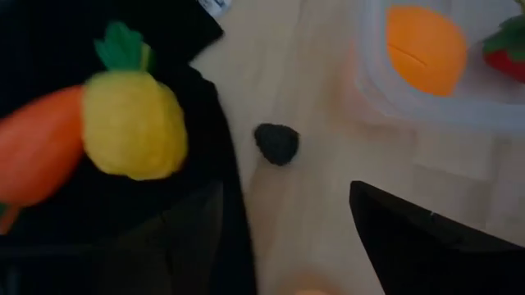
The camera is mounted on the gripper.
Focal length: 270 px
Input: What distance lies between the orange carrot located at [37, 152] and the tips of the gripper in cm? No need to be exact.
Output: 13cm
Input: How much left-right adjustment before the fingers are lined up with the red strawberry located at [509, 51] in cm? No need to be exact.
Output: right by 12cm
Input: Sideways and up-down adjustment to point the claw at the orange ball located at [426, 49] in cm? No need to be exact.
Output: right by 6cm and up by 6cm
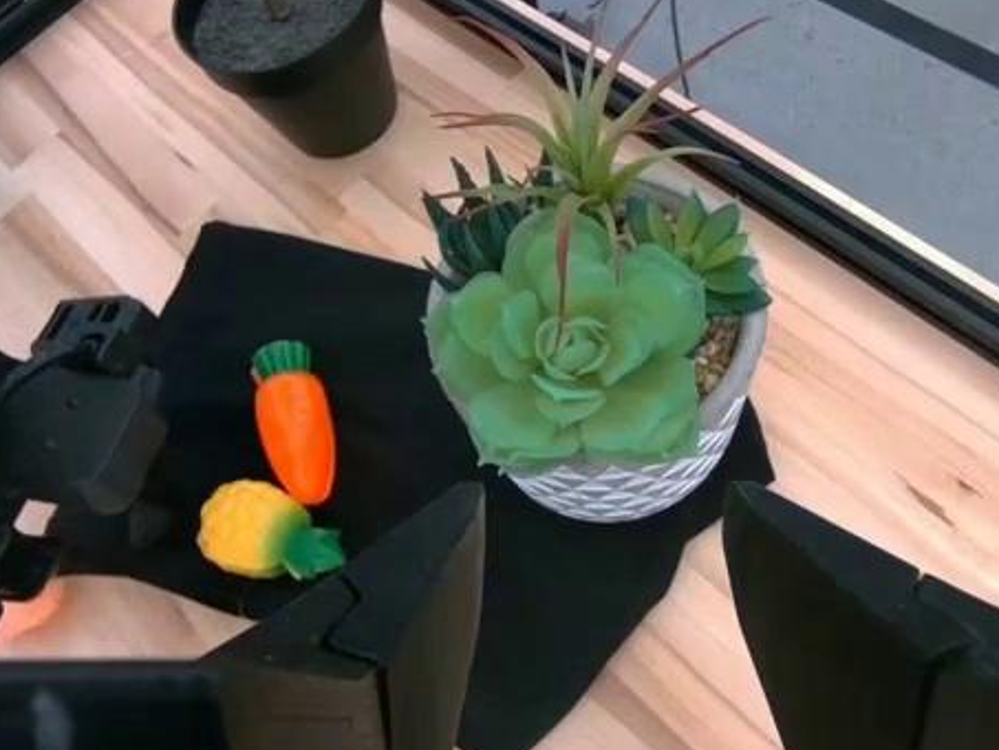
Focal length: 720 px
Input: What distance lies between the orange carrot located at [296, 429] and the tips of the gripper in cm? No need to be exact.
Output: 31cm
